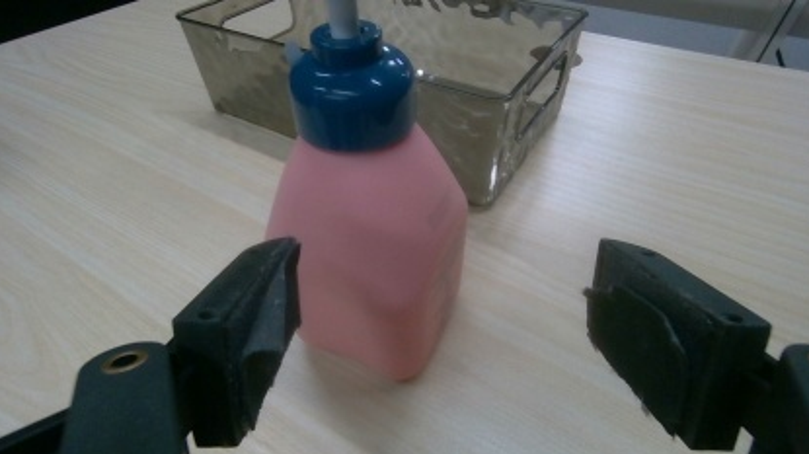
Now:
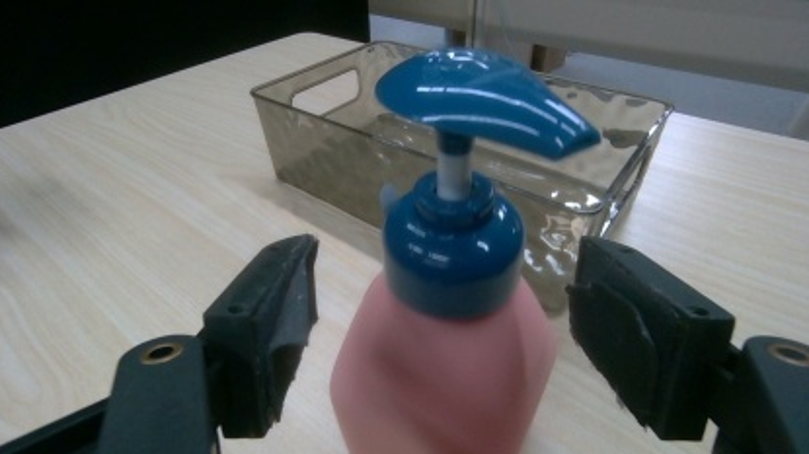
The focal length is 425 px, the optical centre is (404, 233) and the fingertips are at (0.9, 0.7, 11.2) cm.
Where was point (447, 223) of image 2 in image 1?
[341, 57]
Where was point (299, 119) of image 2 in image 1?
[229, 42]
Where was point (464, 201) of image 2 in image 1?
[354, 38]
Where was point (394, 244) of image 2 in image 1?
[299, 91]
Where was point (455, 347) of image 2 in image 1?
[361, 179]
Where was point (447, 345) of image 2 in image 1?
[354, 179]
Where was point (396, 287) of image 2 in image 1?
[305, 131]
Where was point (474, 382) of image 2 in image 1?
[383, 210]
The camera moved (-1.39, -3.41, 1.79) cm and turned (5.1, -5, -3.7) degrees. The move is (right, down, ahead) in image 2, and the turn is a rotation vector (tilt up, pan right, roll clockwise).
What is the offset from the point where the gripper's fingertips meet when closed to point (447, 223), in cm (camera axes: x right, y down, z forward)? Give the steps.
Match in image 1: (341, 57)
Lens distortion: small
With the camera's turn undone = (341, 57) rotated by (-5.1, 5, 3.7) degrees = (390, 99)
Disparity in y = 99 - 223 = -124 px
Pixels from centre = 99 - 233 = -134 px
Depth = (focal length * move down - pixels from centre * move ahead) / disparity = (425 * (-3.41) - (-134) * 1.79) / (-124) = (-1449.25 - (-239.86)) / (-124) = -1209.39 / (-124) = 9.8 cm
Right of the camera = (x - centre x) * depth / focal length = (447 - 404) * 9.8 / 425 = 1.0 cm
Down from the camera = (y - centre y) * depth / focal length = (223 - 233) * 9.8 / 425 = -0.2 cm
From the fingertips = (right, down, depth) - fingertips = (1.0, -0.2, 9.8) - (0.9, 0.7, 11.2) = (0.1, -0.9, -1.4) cm
Would the fingertips close on that exact spot? maybe
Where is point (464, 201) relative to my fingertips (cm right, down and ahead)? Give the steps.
Match in image 1: (354, 38)
Lens distortion: small
With the camera's turn undone = (354, 38) rotated by (-5.1, 5, 3.7) degrees = (403, 81)
Disparity in y = 81 - 201 = -120 px
Pixels from centre = 81 - 233 = -152 px
Depth = (focal length * move down - pixels from centre * move ahead) / disparity = (425 * (-3.41) - (-152) * 1.79) / (-120) = (-1449.25 - (-272.08)) / (-120) = -1177.17 / (-120) = 9.8 cm
Right of the camera = (x - centre x) * depth / focal length = (464 - 404) * 9.8 / 425 = 1.4 cm
Down from the camera = (y - centre y) * depth / focal length = (201 - 233) * 9.8 / 425 = -0.7 cm
From the fingertips = (right, down, depth) - fingertips = (1.4, -0.7, 9.8) - (0.9, 0.7, 11.2) = (0.5, -1.4, -1.4) cm
Would the fingertips close on that exact spot? maybe
